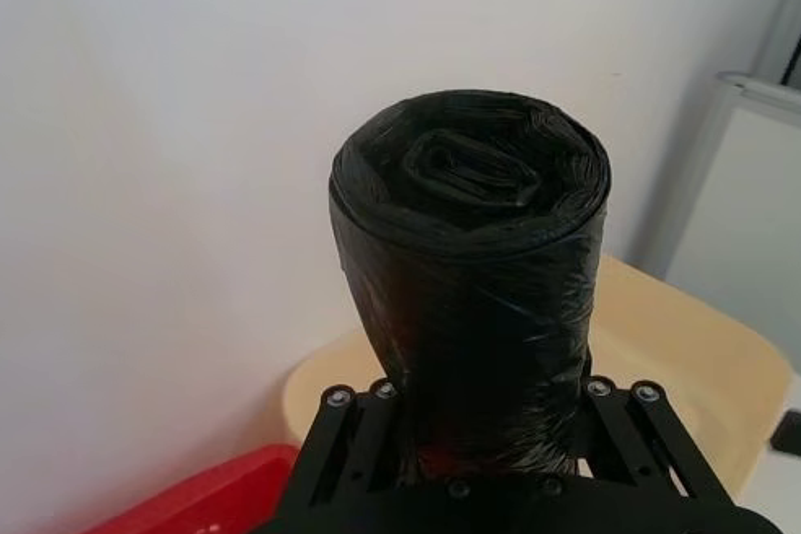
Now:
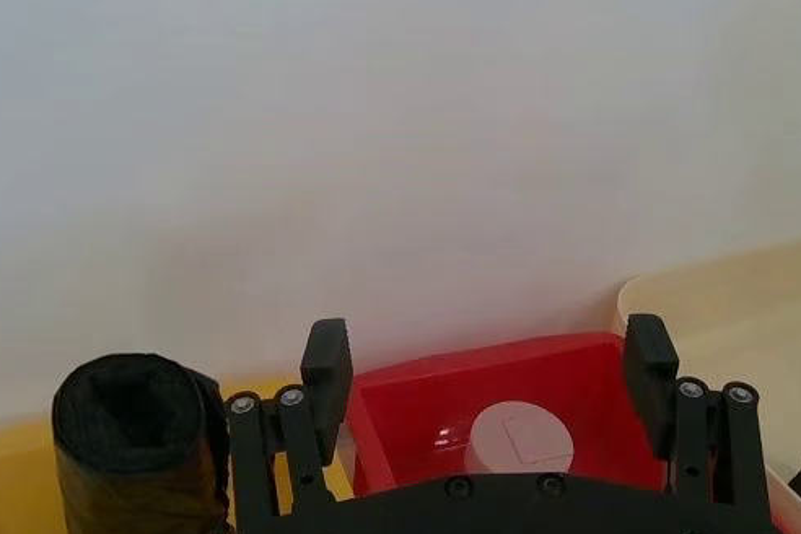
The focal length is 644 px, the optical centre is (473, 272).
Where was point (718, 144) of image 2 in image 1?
hidden
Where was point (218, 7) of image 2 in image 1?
out of view
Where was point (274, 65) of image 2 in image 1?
out of view
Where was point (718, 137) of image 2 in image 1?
hidden
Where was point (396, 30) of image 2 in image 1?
out of view
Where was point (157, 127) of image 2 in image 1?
out of view
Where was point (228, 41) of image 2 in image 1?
out of view
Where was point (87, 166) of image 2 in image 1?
out of view
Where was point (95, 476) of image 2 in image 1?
moved
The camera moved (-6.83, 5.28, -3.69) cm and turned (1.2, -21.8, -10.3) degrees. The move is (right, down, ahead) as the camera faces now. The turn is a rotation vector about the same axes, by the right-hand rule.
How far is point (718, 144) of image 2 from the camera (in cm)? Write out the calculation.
Same point in image 1: hidden, so can't triangulate
Estimated depth ~ 41.4 cm
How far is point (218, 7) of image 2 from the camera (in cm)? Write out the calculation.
Same point in image 1: out of view, so can't triangulate
Estimated depth ~ 25.0 cm
